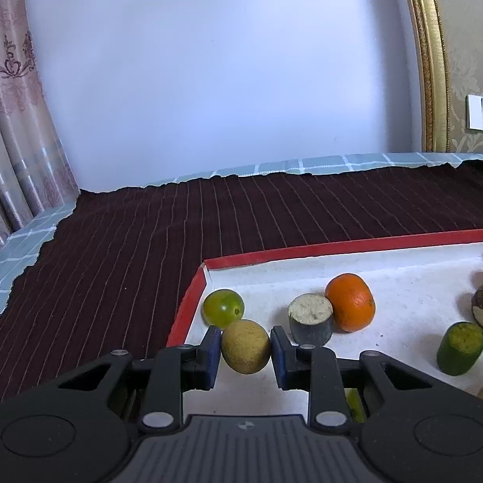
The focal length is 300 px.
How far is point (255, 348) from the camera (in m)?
0.133
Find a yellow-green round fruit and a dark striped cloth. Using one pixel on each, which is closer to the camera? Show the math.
Yellow-green round fruit: at (244, 338), depth ≈ 13.6 cm
Dark striped cloth: at (106, 285), depth ≈ 32.9 cm
Comparison: 13.6 < 32.9
Closer: yellow-green round fruit
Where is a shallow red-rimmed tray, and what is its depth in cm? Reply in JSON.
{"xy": [424, 279], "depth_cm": 23.8}
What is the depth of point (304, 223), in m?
0.362
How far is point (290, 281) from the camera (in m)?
0.272
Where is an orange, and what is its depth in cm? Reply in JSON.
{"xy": [350, 296], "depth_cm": 19.9}
